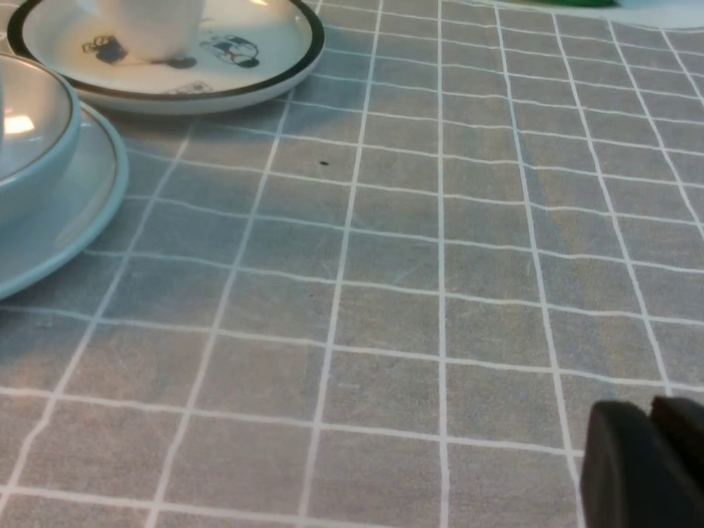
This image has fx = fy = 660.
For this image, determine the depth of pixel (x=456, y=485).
237mm.
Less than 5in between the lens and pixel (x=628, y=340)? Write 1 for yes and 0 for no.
0
